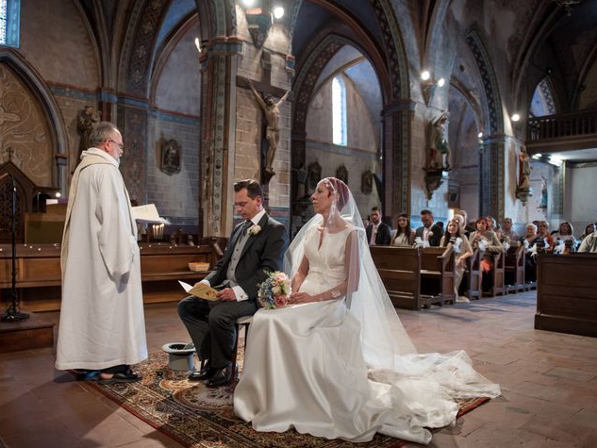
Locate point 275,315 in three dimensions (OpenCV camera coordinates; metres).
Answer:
(-0.15, 0.59, 3.27)

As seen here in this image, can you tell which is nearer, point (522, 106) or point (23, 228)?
point (23, 228)

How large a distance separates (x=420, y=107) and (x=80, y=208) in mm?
11750

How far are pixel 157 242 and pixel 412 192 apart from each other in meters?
7.21

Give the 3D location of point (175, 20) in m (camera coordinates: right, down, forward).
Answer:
(-3.68, -6.11, 15.26)

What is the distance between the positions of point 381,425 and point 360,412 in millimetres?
142

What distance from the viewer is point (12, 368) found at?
428 cm

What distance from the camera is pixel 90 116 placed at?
43.6ft

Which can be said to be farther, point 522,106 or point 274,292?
point 522,106

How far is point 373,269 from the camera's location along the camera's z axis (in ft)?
13.4

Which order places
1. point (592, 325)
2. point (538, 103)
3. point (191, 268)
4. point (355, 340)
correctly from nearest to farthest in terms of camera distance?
point (355, 340) < point (592, 325) < point (191, 268) < point (538, 103)

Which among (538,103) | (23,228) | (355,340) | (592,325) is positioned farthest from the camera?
(538,103)

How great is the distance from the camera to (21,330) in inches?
194

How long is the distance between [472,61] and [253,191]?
640 inches

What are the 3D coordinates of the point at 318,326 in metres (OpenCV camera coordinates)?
(0.13, 0.68, 3.35)

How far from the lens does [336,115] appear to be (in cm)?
2172

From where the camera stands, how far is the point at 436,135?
46.1 feet

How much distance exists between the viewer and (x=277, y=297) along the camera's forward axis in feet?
11.3

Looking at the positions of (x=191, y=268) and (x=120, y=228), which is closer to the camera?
(x=120, y=228)

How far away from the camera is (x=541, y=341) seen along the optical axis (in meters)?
5.77

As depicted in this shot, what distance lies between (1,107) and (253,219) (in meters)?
11.1

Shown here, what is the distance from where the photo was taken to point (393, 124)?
14.0m

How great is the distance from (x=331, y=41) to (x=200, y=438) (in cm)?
1672
